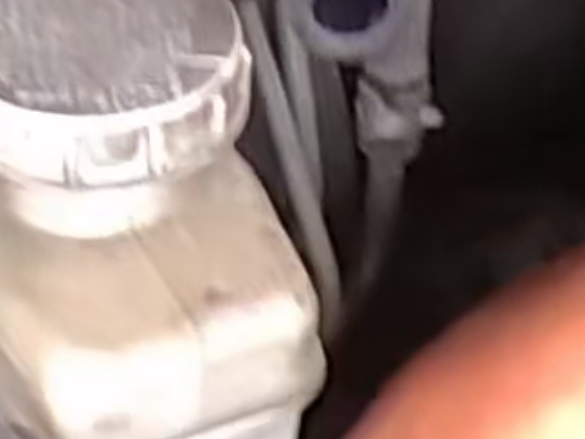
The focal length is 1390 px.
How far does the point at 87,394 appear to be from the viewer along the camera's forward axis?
0.233m

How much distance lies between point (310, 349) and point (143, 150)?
0.051 m

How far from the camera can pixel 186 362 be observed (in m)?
0.240

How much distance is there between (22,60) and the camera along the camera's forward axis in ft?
0.770

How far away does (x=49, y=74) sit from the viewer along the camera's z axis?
0.762ft

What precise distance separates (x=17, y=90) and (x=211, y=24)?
0.130 ft

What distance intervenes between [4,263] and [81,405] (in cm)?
3.1

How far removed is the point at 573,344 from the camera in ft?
0.775

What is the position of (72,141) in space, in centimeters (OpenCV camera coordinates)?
(-3.6, -1.3, 22.6)

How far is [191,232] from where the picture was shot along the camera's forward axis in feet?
0.838

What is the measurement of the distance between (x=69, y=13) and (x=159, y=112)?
31 mm

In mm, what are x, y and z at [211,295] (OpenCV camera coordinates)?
(-14, 13, 243)

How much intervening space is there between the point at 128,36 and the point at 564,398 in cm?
9.6

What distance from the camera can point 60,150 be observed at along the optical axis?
0.228m

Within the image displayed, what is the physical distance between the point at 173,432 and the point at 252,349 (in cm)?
2.0

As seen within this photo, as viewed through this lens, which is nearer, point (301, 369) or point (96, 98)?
point (96, 98)

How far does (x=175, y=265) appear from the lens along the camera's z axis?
24.9cm

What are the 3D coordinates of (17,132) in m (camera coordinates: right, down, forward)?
(-0.046, -0.014, 0.228)

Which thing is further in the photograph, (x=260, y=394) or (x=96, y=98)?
(x=260, y=394)

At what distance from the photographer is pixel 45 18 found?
0.798 ft
